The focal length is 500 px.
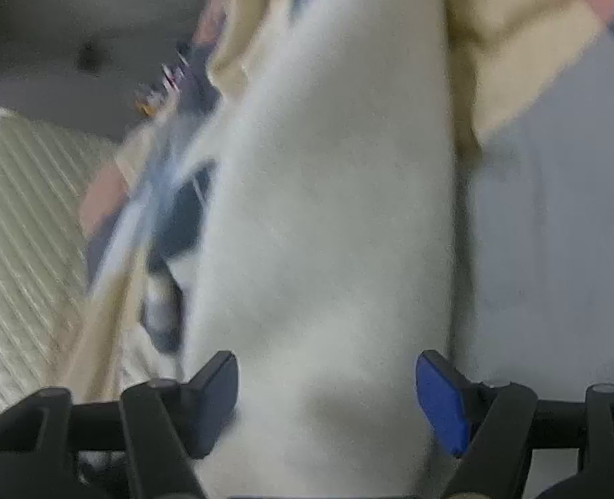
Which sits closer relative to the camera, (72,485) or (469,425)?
(72,485)

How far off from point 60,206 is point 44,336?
38.7 cm

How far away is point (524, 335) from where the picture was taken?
176 mm

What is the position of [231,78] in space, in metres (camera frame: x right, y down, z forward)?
(-0.093, -0.206, 0.573)

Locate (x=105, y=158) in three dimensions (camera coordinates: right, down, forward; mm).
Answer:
(-629, -281, 1446)

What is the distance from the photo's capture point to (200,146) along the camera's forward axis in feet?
1.91

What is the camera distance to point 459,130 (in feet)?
0.78

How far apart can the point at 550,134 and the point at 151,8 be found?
1.72 metres

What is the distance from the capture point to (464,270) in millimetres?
215

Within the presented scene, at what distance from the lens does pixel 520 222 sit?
0.19 metres

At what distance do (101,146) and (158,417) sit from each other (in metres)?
1.55

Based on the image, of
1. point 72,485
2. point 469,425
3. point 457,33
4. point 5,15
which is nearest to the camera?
point 72,485

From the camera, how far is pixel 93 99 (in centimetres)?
159.6

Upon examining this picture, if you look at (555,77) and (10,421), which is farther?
(555,77)

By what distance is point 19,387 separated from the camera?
1.02m

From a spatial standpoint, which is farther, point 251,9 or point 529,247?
point 251,9

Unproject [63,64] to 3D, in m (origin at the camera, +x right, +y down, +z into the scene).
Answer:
(-0.908, -0.677, 1.596)

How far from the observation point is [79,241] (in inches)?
50.28

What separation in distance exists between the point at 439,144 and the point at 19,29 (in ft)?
6.24

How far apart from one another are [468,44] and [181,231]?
35.3 centimetres

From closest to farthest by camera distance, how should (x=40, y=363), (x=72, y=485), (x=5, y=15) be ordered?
(x=72, y=485) → (x=40, y=363) → (x=5, y=15)

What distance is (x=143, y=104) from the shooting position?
5.356 feet

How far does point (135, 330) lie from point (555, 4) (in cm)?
72.5
